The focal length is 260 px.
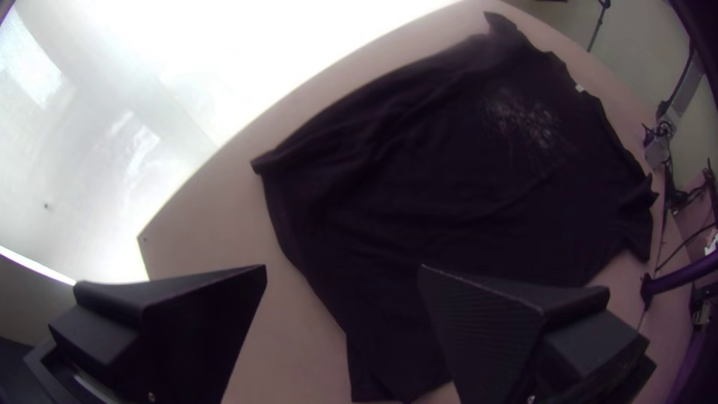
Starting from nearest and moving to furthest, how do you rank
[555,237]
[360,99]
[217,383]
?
[217,383], [555,237], [360,99]

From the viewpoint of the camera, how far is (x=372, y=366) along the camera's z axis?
0.249 metres

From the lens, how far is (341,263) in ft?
0.998

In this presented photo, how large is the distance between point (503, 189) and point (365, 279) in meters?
0.221

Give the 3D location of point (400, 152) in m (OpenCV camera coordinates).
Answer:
(0.083, -0.076, 0.348)

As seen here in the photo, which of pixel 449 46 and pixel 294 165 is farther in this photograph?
pixel 449 46

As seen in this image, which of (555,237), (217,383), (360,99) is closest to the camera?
(217,383)

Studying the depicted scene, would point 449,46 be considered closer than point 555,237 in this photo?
No

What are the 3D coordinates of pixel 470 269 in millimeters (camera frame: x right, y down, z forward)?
(153, 74, 273)

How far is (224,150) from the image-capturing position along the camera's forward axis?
1.389 feet

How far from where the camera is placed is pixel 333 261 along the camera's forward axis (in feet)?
1.007

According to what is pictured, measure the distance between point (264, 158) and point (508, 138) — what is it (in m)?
0.380

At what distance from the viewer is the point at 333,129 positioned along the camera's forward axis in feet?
1.226

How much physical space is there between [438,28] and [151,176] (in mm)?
744

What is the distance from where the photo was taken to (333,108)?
0.393 m

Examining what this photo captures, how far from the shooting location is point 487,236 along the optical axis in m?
0.283

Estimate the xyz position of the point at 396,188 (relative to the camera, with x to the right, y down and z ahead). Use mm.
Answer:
(72, -24, 329)

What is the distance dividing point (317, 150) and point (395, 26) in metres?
0.409

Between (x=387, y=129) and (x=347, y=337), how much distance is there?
0.286 meters

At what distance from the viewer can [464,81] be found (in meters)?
0.381

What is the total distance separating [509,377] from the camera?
45 millimetres

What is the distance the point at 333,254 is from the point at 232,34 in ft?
1.437

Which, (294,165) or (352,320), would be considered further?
(294,165)
